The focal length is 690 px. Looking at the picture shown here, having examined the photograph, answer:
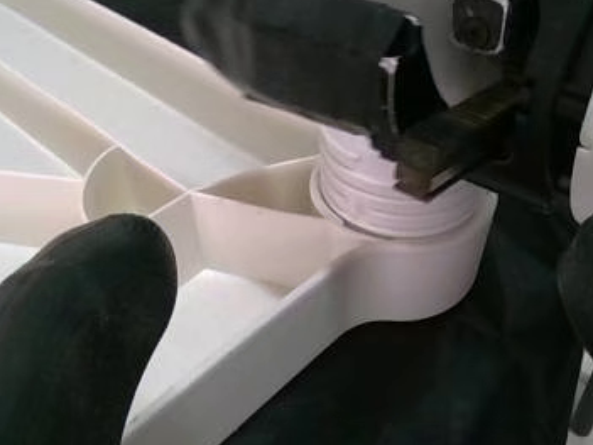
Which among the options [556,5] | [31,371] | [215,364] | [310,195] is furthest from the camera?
[310,195]

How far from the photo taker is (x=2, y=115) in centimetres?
26.3

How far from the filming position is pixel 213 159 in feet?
0.803

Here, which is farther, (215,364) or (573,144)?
(215,364)

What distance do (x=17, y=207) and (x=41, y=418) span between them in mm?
165

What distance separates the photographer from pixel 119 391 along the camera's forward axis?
0.259 feet

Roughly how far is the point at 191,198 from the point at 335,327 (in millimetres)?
54

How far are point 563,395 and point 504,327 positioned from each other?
2.5cm

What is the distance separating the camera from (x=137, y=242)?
0.091 metres

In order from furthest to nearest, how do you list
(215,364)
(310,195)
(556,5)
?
(310,195), (215,364), (556,5)

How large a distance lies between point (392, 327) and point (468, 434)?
3.6 cm

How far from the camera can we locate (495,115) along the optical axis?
0.127 m

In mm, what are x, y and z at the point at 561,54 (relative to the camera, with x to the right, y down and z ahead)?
(49, -31, 123)

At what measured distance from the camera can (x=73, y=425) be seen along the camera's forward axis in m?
0.067

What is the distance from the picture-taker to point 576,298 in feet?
0.307

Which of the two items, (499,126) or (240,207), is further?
(240,207)

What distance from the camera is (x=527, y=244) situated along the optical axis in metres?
0.214

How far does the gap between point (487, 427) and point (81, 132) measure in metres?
0.159

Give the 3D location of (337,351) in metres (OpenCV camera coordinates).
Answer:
(0.012, 0.036, 0.193)

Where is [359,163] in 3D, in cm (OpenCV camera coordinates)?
(1.6, -1.5, 17.3)

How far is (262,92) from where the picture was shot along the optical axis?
0.150m

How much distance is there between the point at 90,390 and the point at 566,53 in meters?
0.099

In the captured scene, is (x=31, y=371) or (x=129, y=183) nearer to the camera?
(x=31, y=371)
